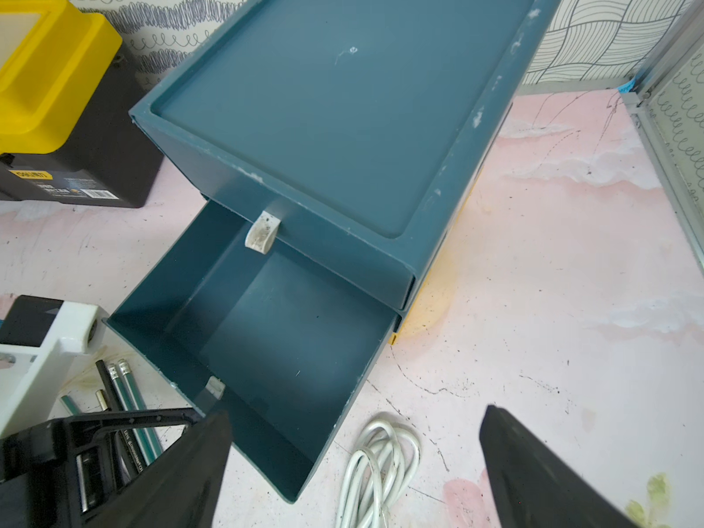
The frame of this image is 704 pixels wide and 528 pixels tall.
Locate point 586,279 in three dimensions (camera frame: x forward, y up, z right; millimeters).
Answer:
(339, -16, 269)

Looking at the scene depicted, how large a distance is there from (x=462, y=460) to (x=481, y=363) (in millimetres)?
89

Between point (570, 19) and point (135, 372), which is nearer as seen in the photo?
point (135, 372)

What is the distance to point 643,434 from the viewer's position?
11.15 inches

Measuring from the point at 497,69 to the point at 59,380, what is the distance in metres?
0.328

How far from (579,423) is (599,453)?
2.6 centimetres

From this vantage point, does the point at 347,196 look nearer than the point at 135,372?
Yes

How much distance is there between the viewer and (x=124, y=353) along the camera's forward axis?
0.354 metres

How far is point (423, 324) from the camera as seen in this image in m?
0.337

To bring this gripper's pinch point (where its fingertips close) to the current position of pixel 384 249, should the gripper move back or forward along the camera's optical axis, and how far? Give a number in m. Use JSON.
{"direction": "forward", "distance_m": 0.030}

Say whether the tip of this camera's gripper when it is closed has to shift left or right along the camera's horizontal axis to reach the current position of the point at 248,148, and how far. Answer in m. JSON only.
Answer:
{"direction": "left", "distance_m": 0.056}

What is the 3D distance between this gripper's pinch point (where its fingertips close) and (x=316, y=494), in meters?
0.251

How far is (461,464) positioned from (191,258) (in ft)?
1.046

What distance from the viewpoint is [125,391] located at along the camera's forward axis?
33.3 centimetres

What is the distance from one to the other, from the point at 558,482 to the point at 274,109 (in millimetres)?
183

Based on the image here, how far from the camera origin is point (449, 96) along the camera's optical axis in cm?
15.5

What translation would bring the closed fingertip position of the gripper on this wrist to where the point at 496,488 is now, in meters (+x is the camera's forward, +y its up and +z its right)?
(-0.007, -0.014, 0.042)

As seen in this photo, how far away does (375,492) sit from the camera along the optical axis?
0.830 ft

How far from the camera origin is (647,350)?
0.308m

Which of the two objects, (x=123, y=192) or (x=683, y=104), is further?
(x=683, y=104)

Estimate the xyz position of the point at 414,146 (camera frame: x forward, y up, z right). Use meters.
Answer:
(0.146, 0.055, 0.031)

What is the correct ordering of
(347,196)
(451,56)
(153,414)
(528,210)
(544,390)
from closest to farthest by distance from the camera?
(347,196) < (451,56) < (153,414) < (544,390) < (528,210)

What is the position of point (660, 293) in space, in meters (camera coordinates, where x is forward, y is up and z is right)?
(0.327, -0.031, 0.342)

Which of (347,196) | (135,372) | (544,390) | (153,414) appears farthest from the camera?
(135,372)

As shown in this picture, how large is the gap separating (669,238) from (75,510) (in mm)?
578

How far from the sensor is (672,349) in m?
0.306

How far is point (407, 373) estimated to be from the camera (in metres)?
0.320
